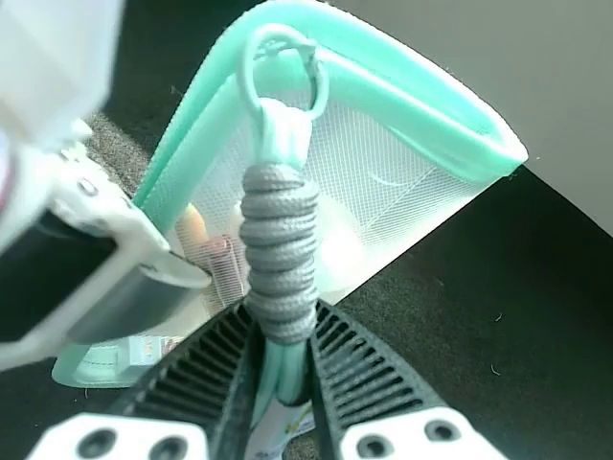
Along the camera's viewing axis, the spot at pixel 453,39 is 38.2 cm out.
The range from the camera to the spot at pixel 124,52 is 39.4 cm.
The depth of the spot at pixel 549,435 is 31.0 cm.
